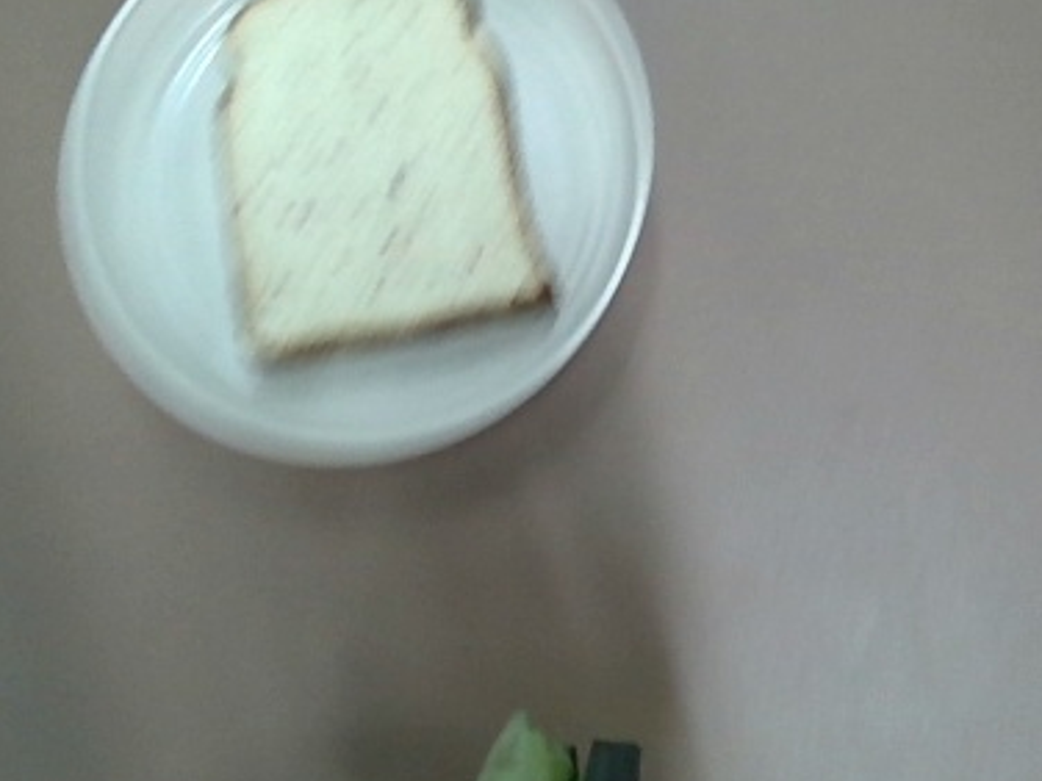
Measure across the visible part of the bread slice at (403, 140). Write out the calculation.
True size ~ 9.9 cm
Opposite edges: (229, 181), (510, 116)
Size in the image = sqrt((510 - 229)**2 + (181 - 116)**2) = 288 px
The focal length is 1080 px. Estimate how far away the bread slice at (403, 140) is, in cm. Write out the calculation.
Distance = focal length * true size / size in the image = 1080 * 9.9 / 288 = 37.1 cm
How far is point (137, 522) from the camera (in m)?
0.374
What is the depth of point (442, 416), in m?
0.354
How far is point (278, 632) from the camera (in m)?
0.368
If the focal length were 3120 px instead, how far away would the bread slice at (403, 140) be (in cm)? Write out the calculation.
Distance = focal length * true size / size in the image = 3120 * 9.9 / 288 = 107.2 cm
